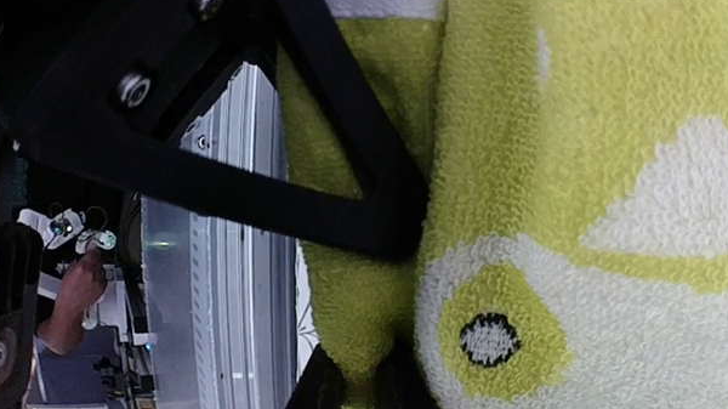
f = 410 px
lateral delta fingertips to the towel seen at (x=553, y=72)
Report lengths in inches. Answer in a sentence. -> Laterally, the towel seen at (x=553, y=72) lies away from the gripper tips by 1.1 in right.
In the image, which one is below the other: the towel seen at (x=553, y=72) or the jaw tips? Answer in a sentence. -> In the image, the jaw tips are below the towel seen at (x=553, y=72).
